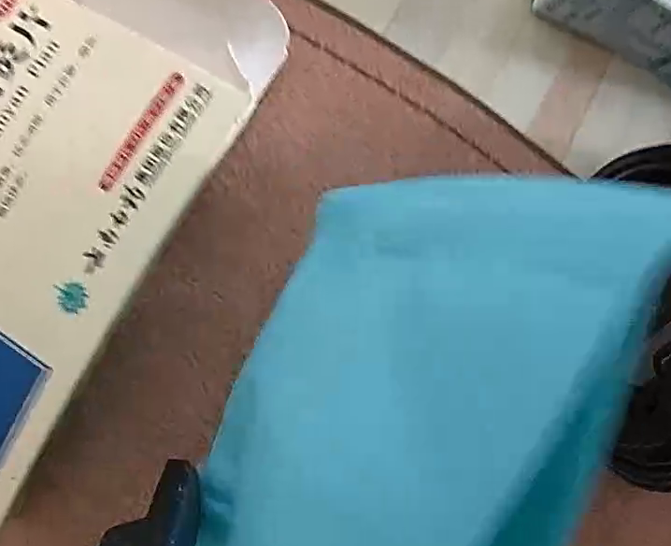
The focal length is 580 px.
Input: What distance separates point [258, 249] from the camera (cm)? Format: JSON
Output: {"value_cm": 23.9}
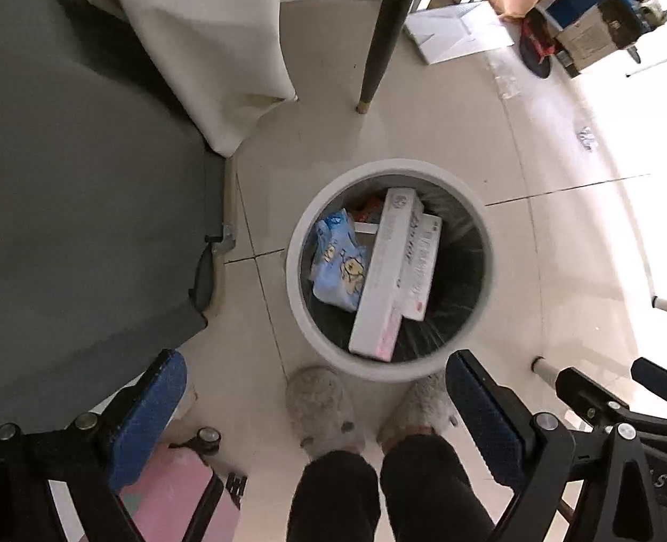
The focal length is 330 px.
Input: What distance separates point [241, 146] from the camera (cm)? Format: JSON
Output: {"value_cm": 55.8}
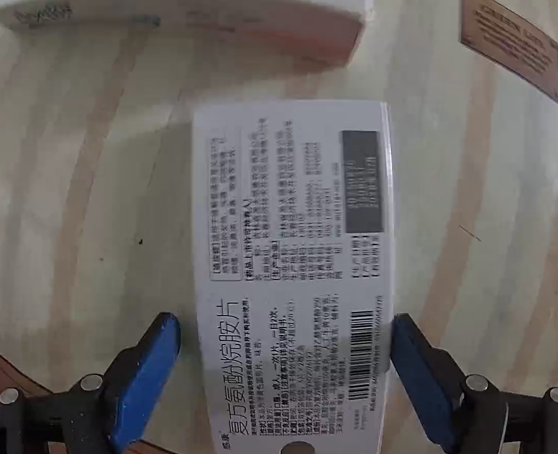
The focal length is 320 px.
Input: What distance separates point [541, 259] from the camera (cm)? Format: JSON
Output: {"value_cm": 10.8}
